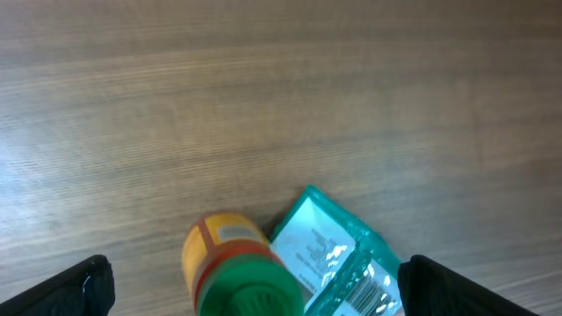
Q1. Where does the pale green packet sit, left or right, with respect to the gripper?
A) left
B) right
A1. B

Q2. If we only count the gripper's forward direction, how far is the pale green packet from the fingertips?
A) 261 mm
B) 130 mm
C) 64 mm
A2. B

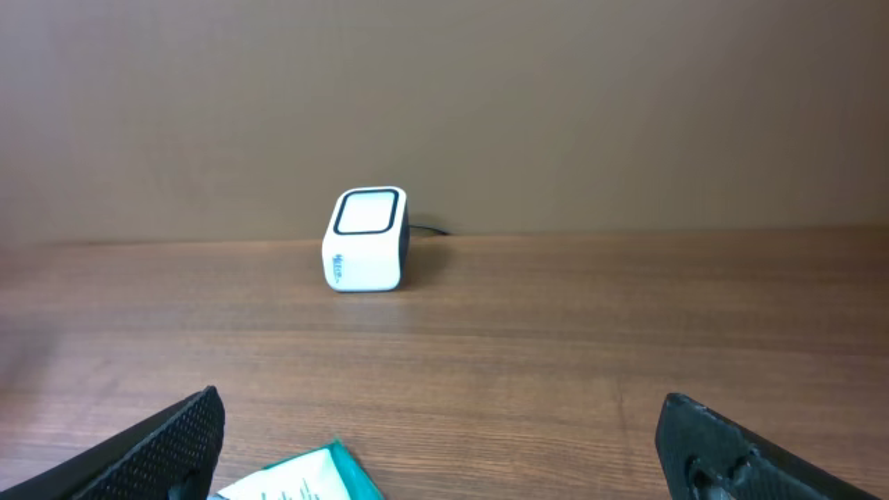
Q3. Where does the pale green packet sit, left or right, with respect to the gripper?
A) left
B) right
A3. A

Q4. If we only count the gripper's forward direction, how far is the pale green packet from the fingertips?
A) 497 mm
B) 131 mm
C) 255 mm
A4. B

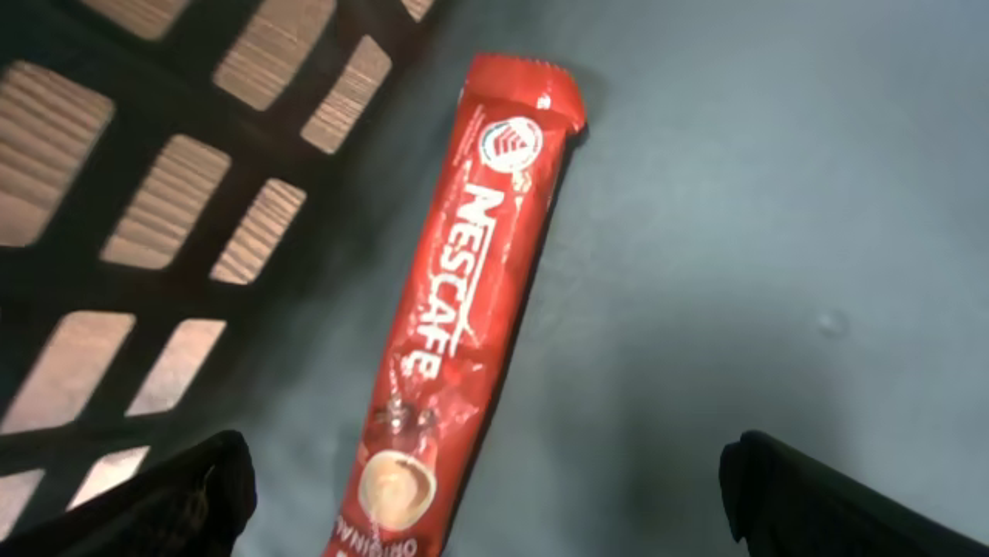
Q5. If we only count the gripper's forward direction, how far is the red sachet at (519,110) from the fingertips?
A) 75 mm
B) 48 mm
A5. B

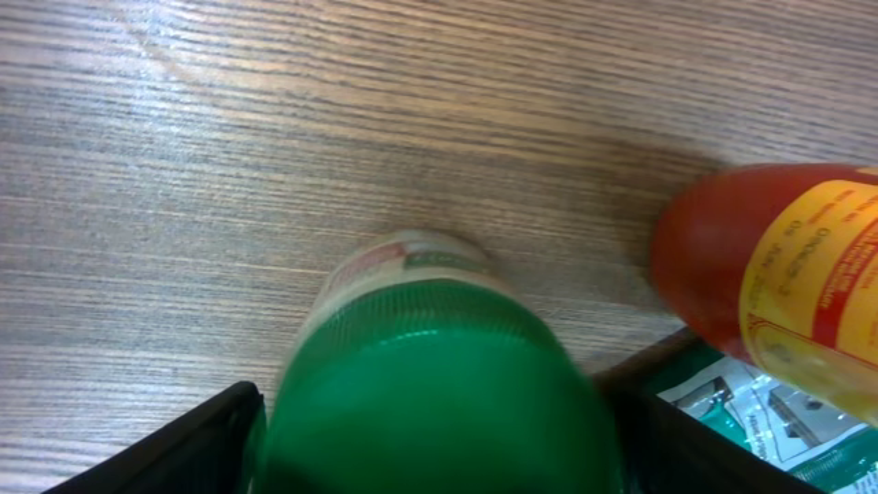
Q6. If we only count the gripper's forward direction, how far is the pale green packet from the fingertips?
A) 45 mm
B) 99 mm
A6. A

